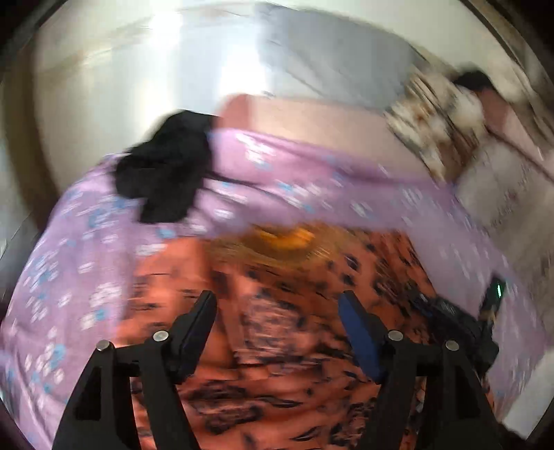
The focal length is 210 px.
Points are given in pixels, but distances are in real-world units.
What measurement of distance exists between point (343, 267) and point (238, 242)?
18.4cm

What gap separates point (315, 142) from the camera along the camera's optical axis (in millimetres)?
543

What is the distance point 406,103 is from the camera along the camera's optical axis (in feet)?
1.80

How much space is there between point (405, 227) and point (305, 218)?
27.8 cm

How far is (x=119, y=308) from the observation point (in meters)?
0.25

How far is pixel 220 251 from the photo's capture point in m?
0.35

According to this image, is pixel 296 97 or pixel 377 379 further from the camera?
pixel 296 97

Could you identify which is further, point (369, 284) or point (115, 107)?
point (115, 107)

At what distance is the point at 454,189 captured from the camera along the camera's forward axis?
63.0cm

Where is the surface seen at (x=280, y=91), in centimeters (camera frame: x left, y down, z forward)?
(-1.3, -46.2, 56.2)

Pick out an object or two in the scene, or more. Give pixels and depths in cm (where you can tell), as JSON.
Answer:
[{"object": "purple flowered bedsheet", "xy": [82, 262]}, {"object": "crumpled black garment", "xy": [166, 172], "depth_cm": 44.3}, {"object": "gold trimmed neckline", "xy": [284, 238], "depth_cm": 37.9}]

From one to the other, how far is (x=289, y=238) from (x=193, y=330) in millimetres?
302

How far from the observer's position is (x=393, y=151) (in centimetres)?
58.9

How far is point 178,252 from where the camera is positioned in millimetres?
324

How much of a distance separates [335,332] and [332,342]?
0.66 inches

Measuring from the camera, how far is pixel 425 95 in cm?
52.2

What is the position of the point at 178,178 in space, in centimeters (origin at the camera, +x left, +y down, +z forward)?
(23.9, -14.5, 46.7)

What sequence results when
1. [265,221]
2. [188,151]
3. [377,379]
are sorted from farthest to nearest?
[188,151]
[265,221]
[377,379]
